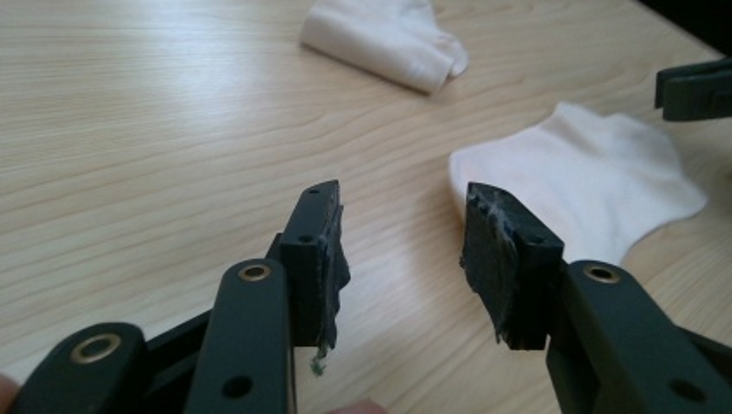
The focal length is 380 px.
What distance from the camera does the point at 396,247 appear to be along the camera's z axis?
14.6cm

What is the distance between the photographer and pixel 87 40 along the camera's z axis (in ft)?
0.559

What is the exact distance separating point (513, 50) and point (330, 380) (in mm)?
271

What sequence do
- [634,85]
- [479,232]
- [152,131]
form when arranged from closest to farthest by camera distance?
[479,232] → [152,131] → [634,85]

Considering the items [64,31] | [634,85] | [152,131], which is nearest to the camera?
[152,131]

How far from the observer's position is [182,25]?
0.196 metres

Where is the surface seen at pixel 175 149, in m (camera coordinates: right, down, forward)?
(-0.075, -0.023, 0.147)

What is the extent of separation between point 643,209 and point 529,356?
0.411 ft

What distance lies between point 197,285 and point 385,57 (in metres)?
0.149

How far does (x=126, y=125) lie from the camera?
14.8cm

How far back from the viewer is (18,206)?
0.117 metres

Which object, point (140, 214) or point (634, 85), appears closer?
point (140, 214)

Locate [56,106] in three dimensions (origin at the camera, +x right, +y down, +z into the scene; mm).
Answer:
(-120, -39, 144)

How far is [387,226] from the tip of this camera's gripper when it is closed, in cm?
3.8

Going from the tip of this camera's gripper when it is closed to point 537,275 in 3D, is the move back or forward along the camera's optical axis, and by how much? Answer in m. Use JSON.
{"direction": "back", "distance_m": 0.039}

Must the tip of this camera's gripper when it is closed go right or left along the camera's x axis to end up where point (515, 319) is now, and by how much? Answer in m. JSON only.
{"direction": "right", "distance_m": 0.022}

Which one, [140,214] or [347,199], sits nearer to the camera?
[140,214]

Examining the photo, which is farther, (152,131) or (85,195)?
(152,131)

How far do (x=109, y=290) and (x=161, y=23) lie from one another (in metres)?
0.148

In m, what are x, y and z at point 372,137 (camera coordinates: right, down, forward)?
(0.003, -0.034, 0.181)

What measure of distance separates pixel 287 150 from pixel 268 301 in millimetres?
108

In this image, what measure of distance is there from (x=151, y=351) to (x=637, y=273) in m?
0.197

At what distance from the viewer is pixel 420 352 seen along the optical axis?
0.123 metres

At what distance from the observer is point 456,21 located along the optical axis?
0.947ft

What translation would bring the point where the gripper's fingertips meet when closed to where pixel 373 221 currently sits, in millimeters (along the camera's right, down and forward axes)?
(-7, -2, 37)

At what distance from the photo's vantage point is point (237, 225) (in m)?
0.134

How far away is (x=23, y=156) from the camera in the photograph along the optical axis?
128 millimetres
